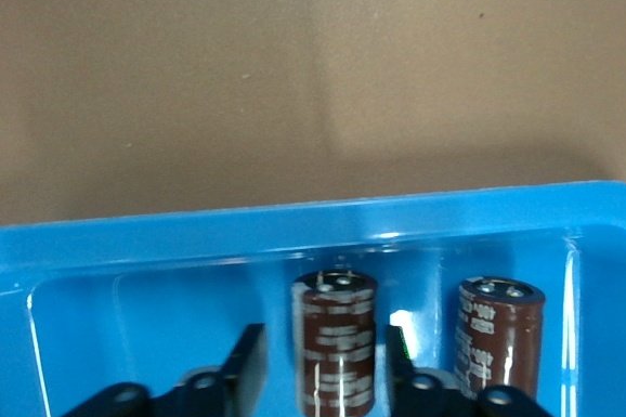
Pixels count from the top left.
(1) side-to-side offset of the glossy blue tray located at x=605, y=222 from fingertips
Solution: The lateral move that lines the hand up with the glossy blue tray is 9.3 cm to the right.
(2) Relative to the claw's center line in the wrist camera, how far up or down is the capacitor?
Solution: Viewed through the wrist-mounted camera, the capacitor is displaced vertically from the gripper's boresight by 1.3 cm up.
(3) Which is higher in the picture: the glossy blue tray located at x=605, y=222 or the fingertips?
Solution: The glossy blue tray located at x=605, y=222 is higher in the picture.
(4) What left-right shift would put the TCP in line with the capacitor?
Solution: The left-right offset of the capacitor with respect to the end effector is 0.6 cm to the right.
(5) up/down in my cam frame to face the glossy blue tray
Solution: To line up on the glossy blue tray, the camera view shows the gripper should go up.
